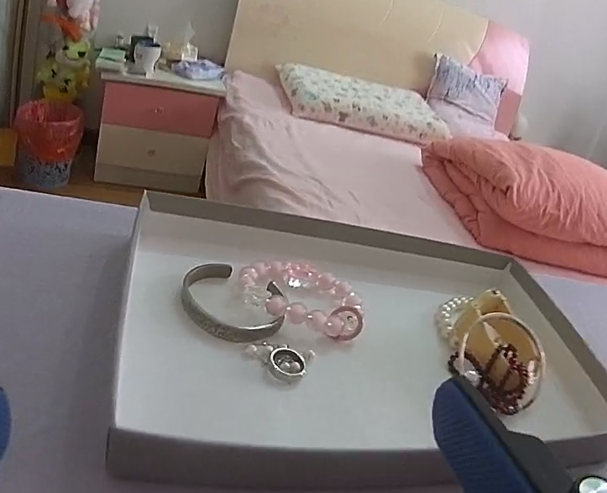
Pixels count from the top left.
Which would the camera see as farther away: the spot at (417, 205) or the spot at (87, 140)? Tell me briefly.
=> The spot at (87, 140), I'd say.
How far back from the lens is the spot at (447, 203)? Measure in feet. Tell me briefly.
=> 5.0 ft.
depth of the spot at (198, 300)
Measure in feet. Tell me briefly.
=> Estimated at 1.0 ft.
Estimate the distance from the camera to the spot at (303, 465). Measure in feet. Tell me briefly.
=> 0.7 ft, roughly.
